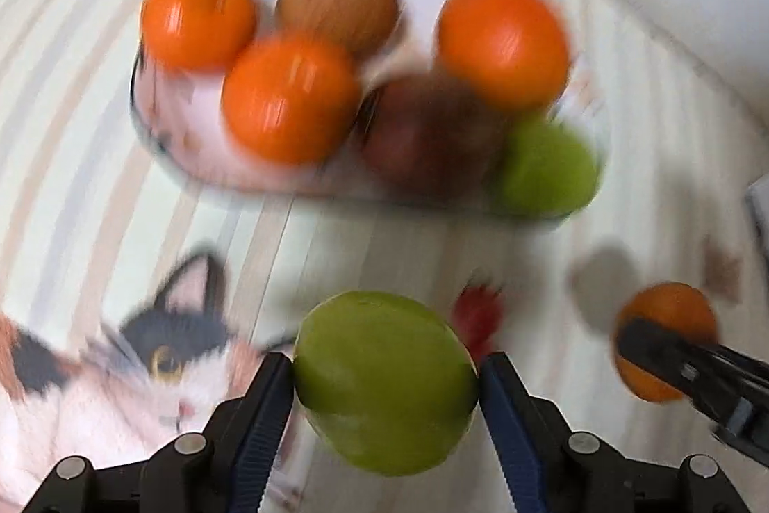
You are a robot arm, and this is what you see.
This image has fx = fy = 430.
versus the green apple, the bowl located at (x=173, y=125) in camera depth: farther
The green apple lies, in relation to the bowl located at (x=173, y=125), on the right side of it in the image.
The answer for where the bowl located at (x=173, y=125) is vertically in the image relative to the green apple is up.
